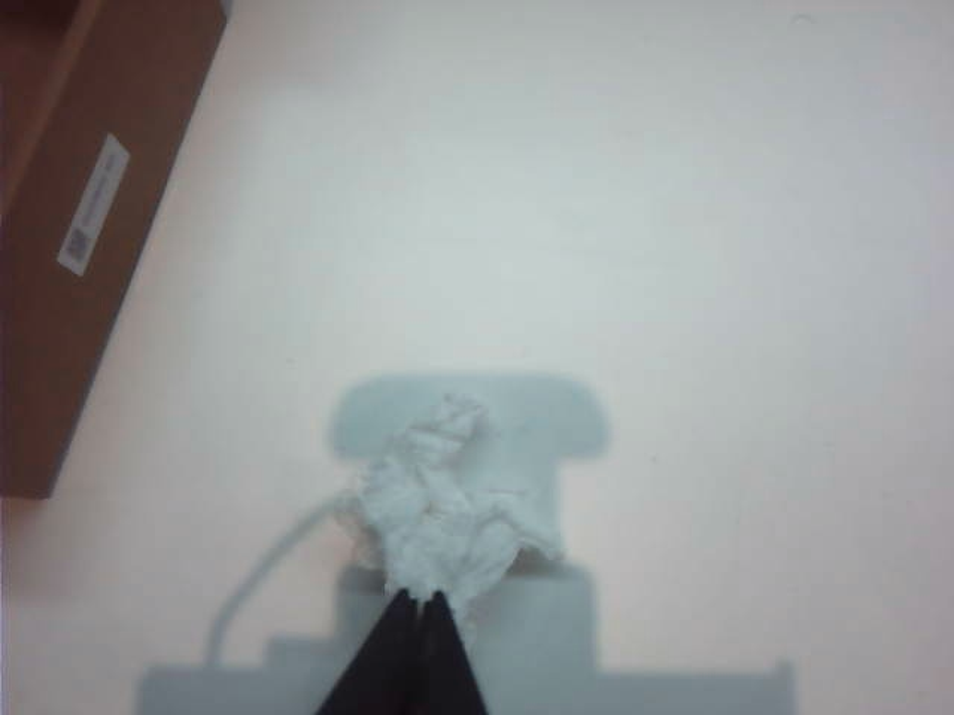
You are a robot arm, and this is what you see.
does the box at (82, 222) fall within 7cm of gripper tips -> No
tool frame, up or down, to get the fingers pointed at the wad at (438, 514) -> down
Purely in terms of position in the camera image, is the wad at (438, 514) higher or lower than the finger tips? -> Higher
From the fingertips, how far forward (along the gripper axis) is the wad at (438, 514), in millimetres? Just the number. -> 76
